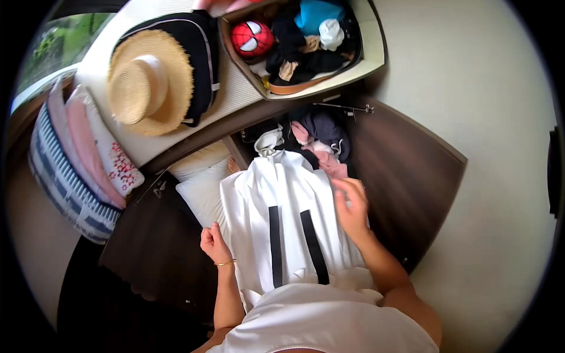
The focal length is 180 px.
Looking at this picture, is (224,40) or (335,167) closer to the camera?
(224,40)

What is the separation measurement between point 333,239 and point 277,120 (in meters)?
0.526

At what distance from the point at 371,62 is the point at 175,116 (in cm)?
56.8

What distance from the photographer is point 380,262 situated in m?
0.315

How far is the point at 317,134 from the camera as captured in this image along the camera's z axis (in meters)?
0.762

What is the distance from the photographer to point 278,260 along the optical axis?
0.455 m

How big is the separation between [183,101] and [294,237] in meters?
0.493

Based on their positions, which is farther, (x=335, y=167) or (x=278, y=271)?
(x=335, y=167)

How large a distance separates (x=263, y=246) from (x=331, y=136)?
1.625 ft

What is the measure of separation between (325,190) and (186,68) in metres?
0.557

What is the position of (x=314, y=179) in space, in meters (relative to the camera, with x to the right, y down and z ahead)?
(0.110, 0.011, 0.627)

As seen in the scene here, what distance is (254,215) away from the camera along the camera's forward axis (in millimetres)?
603

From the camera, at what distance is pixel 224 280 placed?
0.374 m

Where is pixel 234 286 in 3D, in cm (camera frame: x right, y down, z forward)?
(-12.1, 27.9, 39.2)

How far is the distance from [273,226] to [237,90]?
425 millimetres

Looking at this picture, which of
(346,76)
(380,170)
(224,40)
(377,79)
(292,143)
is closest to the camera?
(224,40)

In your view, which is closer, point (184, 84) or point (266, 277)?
point (184, 84)

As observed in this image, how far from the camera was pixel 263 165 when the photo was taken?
2.429 ft

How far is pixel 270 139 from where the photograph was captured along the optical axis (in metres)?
0.763

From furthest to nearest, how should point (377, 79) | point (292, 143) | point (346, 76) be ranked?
point (292, 143) → point (377, 79) → point (346, 76)

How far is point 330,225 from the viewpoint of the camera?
0.523 meters

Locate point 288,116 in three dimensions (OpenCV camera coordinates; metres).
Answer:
(0.025, -0.253, 0.748)

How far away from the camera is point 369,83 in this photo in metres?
0.490
